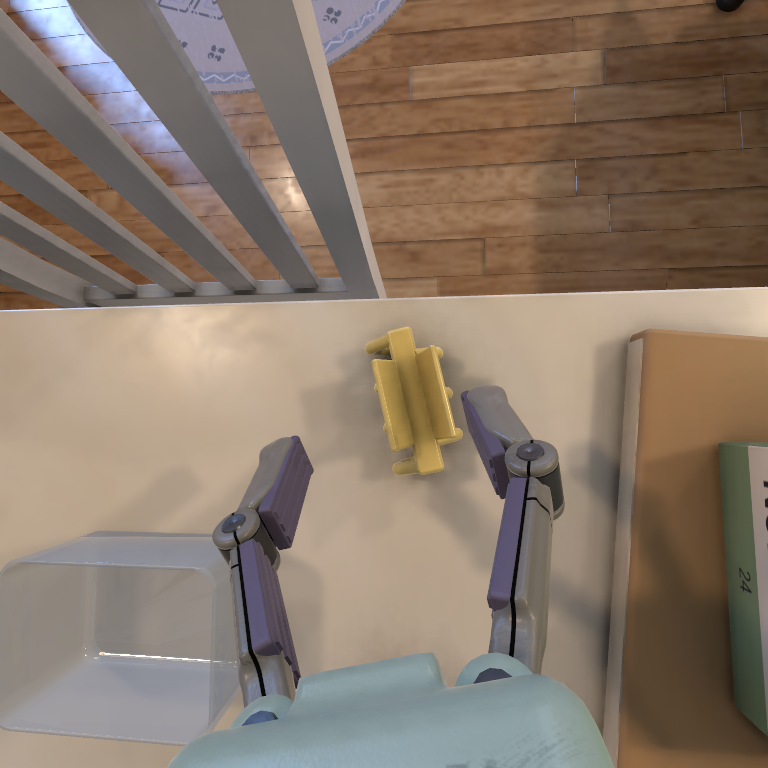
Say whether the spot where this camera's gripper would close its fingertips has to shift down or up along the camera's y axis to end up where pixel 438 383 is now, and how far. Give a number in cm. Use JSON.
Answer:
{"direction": "up", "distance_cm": 2.2}

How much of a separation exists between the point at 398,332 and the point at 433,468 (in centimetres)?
6.4

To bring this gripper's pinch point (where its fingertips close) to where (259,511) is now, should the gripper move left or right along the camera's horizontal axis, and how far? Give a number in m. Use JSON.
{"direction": "left", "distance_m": 0.033}

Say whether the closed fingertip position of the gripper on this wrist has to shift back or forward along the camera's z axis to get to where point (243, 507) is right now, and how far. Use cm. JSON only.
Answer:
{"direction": "back", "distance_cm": 1.7}

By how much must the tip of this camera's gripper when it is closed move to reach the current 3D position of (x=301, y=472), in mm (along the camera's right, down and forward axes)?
(-27, 7, 4)

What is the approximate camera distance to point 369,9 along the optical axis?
1093mm

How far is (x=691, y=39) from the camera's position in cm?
100.2

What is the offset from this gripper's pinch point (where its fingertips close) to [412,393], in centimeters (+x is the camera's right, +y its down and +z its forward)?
(1.3, -1.7, 6.0)

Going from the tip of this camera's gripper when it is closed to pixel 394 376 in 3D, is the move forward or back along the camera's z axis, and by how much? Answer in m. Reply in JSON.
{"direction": "forward", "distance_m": 0.057}

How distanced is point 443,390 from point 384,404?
25 mm

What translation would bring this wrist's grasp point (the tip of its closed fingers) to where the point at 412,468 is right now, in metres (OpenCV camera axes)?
(0.013, 0.017, 0.058)

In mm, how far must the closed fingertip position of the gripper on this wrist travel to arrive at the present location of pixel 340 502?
99

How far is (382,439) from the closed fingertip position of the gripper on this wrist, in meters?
0.088

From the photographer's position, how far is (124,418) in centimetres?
23.1

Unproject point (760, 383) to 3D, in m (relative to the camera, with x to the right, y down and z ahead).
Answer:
(0.166, 0.000, 0.182)

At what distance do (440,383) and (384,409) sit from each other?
0.084ft

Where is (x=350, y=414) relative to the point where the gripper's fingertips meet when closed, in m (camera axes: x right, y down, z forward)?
(-0.018, -0.005, 0.090)

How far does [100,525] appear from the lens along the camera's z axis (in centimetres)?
22.8

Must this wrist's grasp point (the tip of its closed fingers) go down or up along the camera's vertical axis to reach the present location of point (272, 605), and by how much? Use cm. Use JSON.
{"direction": "down", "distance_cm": 2.3}

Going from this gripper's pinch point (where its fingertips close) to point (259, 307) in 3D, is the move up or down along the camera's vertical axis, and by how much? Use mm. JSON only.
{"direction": "up", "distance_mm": 64}
